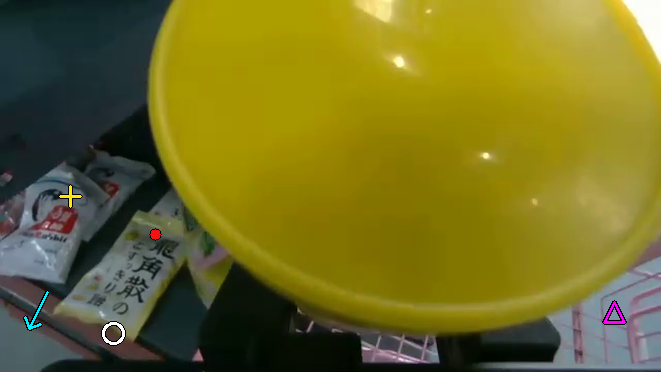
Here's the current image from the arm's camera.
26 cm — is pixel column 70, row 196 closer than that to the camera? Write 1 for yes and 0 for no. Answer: 0
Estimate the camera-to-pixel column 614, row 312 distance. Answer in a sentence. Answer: Along the camera's viewing axis, pixel column 614, row 312 is 42.8 cm out.
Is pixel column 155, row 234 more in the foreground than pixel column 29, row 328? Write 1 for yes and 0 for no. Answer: 1
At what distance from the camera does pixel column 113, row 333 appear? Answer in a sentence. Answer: In this image, the depth of pixel column 113, row 333 is roughly 48.1 cm.
